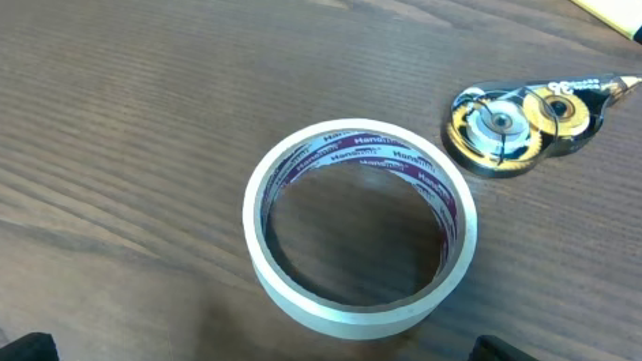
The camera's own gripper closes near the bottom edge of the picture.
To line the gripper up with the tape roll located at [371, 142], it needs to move 5.1 cm to the right.
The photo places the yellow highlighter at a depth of 23.0 cm.
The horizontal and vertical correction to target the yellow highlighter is 19.5 cm to the right and 6.4 cm up.
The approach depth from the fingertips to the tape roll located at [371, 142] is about 11.7 cm.
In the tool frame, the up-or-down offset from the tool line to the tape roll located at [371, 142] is 1.0 cm up.
